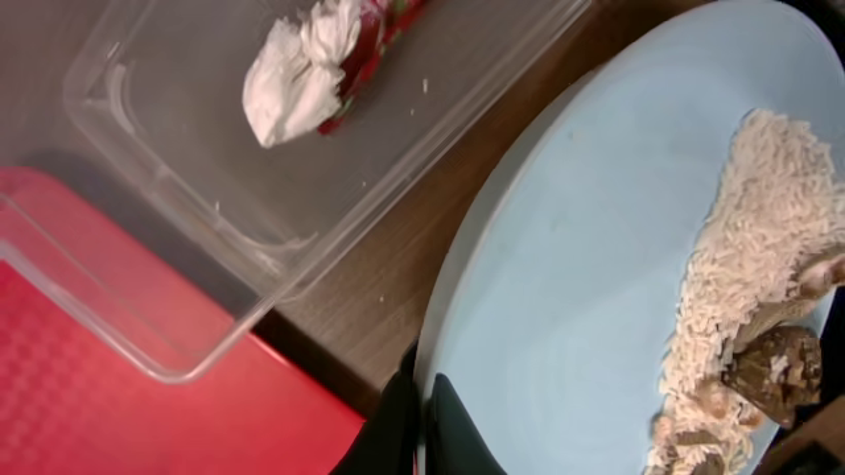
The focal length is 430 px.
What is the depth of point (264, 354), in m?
0.287
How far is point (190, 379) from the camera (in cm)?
29.8
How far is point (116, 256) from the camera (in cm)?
28.0
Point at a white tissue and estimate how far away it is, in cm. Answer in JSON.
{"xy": [295, 77], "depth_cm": 21.0}
